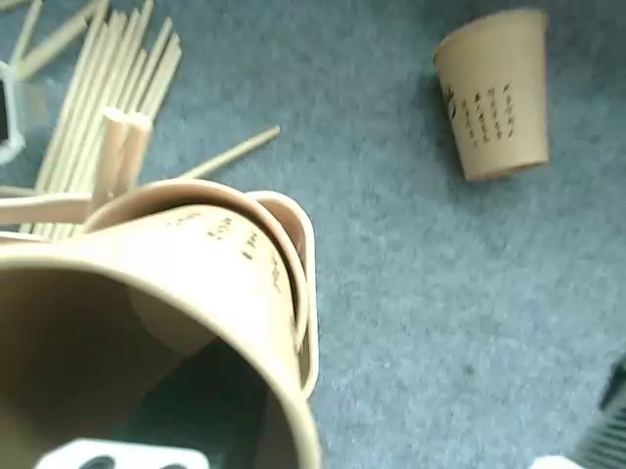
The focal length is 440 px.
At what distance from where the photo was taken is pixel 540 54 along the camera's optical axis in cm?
29.3

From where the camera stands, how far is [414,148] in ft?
1.135

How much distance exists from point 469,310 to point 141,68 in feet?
1.009

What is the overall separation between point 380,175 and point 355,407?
16.9 cm

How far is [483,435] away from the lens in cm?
30.2

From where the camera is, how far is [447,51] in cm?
30.7

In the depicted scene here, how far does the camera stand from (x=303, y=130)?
1.143ft

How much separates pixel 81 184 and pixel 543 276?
343mm

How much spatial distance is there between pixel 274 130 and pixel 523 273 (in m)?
0.215

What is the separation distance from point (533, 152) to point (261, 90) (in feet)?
0.672

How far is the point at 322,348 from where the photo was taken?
0.312m

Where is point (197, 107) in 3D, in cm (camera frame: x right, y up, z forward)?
(-8.8, 9.6, 35.0)

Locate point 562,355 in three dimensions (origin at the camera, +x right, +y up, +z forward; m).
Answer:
(0.179, -0.089, 0.314)

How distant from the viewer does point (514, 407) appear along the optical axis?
30.6cm

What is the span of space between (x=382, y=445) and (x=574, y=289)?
0.582ft

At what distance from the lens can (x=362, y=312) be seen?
0.318 meters

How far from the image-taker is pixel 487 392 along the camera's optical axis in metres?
0.308

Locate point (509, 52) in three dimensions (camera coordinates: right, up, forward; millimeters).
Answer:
(128, 114, 286)
